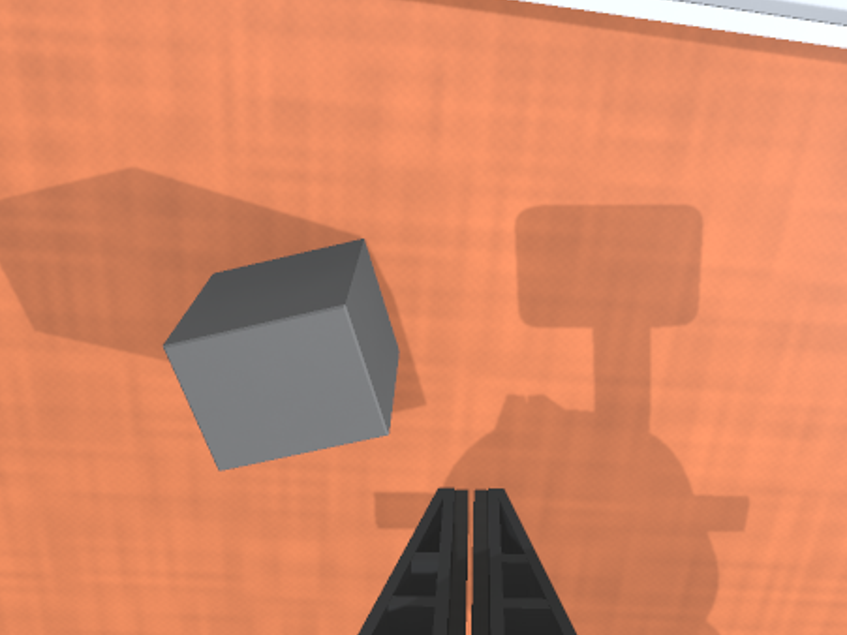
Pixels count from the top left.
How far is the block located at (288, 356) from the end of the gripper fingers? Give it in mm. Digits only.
64

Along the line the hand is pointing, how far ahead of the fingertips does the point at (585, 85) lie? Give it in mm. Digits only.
92

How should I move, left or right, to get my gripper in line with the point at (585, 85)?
right

